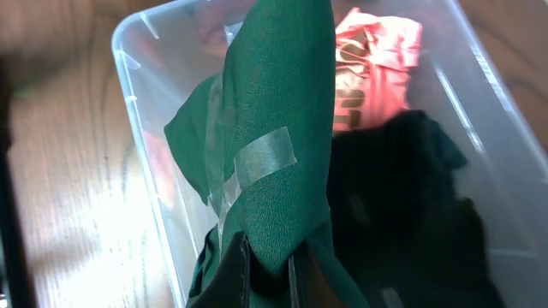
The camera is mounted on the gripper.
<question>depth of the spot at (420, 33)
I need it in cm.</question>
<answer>about 26cm</answer>
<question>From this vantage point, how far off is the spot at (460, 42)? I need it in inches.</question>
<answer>about 9in</answer>
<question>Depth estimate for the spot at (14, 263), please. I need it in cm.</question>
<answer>about 32cm</answer>
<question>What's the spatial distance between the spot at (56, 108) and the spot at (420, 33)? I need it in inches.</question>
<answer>about 17in</answer>
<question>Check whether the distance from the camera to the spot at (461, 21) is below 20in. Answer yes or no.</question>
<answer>yes</answer>
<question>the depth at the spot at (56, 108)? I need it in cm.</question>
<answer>about 36cm</answer>
